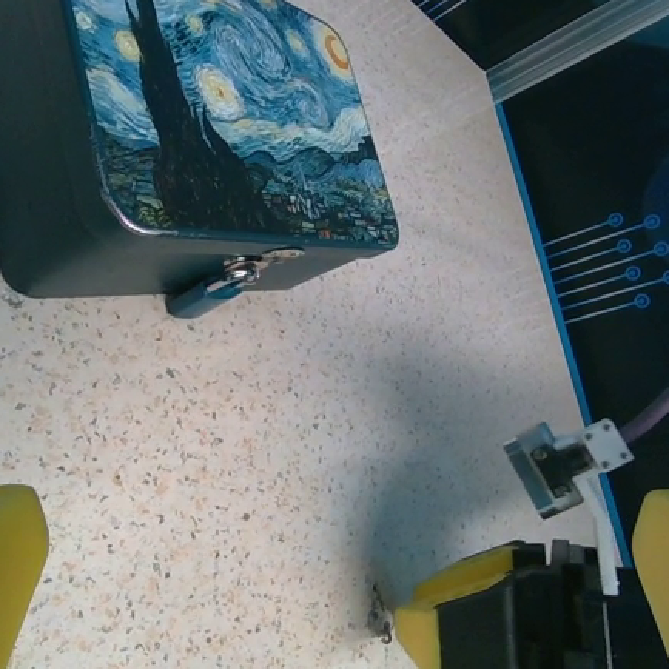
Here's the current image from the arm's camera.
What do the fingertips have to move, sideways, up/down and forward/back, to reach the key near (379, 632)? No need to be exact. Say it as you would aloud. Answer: Right by two centimetres, down by twenty-three centimetres and forward by fourteen centimetres.
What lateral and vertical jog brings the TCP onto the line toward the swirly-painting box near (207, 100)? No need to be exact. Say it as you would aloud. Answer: Left by five centimetres and up by four centimetres.
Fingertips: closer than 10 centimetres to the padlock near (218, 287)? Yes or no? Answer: No.
